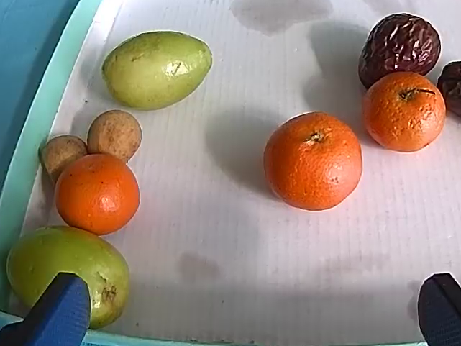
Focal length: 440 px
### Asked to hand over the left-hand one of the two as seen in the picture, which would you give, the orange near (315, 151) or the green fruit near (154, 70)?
the green fruit

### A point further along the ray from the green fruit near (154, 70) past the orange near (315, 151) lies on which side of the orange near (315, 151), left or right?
right

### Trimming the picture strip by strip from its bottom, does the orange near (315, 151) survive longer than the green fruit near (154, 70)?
no

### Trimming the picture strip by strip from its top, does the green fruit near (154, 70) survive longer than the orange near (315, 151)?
no

